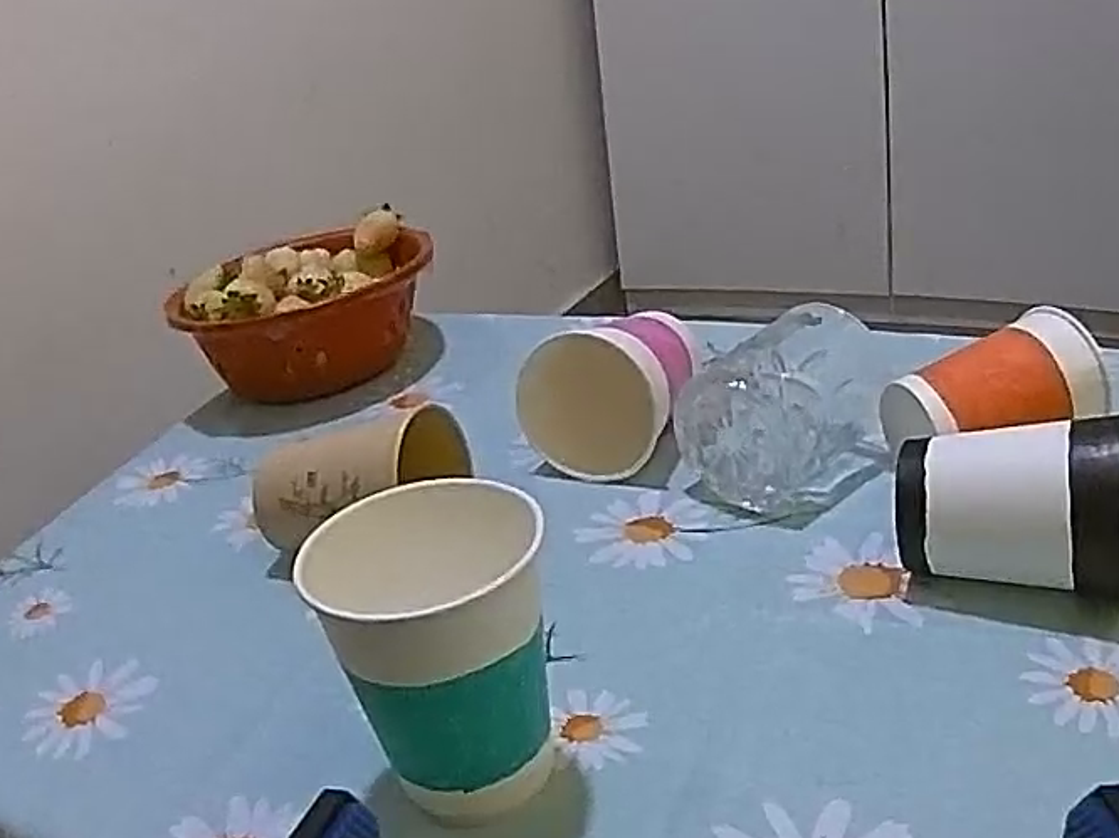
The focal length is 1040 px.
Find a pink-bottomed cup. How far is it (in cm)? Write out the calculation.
Location: (593, 395)
Edge pixels: (528, 356), (671, 419)
Span in the image = sqrt((671 - 528)**2 + (419 - 356)**2) = 156 px
Actual span ~ 7.7 cm
Depth = focal length * actual span / span in the image = 1040 * 7.7 / 156 = 51.3 cm
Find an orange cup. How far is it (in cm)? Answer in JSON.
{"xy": [998, 385], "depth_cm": 44.4}
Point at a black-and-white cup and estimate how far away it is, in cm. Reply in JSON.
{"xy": [1017, 499], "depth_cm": 36.9}
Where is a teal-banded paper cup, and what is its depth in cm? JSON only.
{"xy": [439, 659], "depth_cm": 27.6}
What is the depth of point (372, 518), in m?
0.316
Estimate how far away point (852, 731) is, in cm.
34.2
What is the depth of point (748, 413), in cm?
44.6
